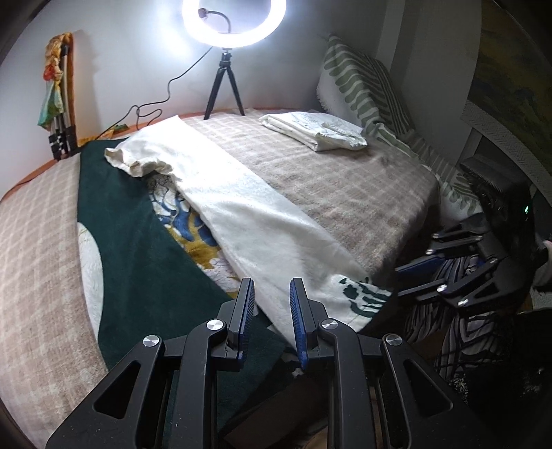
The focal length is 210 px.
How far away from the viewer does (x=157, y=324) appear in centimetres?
12.6

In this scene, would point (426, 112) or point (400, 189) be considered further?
point (426, 112)

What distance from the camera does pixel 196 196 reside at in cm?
22.6

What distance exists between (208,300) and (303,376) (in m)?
0.090

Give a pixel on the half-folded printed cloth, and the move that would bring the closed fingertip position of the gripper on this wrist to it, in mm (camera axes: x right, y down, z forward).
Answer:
[255,221], offset (-17, -43, 83)

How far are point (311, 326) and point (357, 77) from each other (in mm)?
892

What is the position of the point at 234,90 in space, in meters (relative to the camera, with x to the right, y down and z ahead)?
(-0.103, -0.373, 0.476)

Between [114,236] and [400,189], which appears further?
[400,189]

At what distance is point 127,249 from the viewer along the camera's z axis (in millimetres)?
167

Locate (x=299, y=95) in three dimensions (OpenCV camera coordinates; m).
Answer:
(0.108, -0.540, 0.730)

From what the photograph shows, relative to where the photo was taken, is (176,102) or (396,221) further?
(176,102)

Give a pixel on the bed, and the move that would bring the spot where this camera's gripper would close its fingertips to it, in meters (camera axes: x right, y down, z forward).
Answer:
[345, 193], offset (0.106, -0.088, 0.166)

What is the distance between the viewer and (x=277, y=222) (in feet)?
0.711

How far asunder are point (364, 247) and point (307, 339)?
179mm

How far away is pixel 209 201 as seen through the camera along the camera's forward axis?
0.219 meters

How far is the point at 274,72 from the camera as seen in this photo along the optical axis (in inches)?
23.52

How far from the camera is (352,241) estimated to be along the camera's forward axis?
0.747 ft

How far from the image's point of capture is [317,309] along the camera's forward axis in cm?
9.2

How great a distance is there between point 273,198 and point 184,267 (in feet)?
0.423
